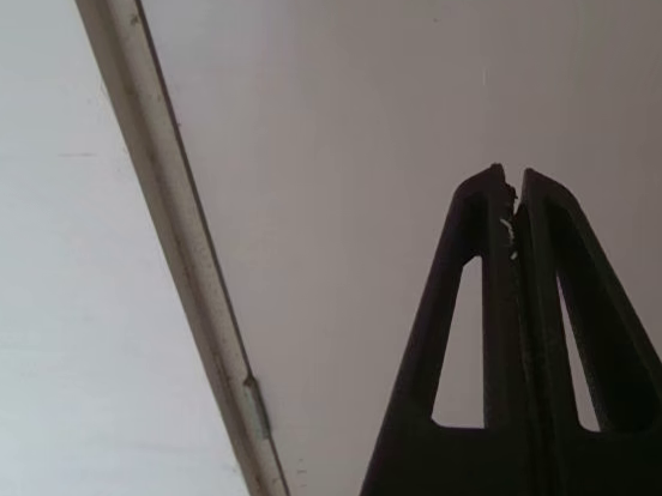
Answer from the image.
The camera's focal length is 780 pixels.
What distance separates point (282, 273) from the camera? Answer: Roughly 74.8 centimetres from the viewpoint.
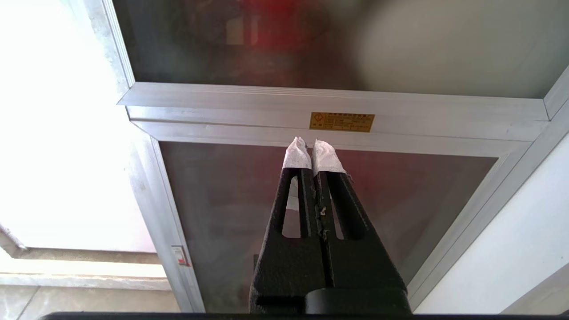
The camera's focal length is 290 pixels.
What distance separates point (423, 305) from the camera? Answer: Roughly 77.5 centimetres from the viewpoint.
